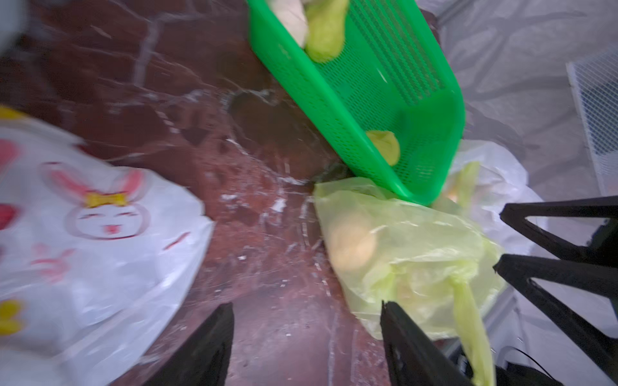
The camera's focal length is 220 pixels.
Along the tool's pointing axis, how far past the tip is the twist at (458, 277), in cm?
13.1
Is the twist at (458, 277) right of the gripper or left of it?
right
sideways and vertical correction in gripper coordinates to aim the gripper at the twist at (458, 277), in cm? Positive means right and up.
(18.6, -12.2)
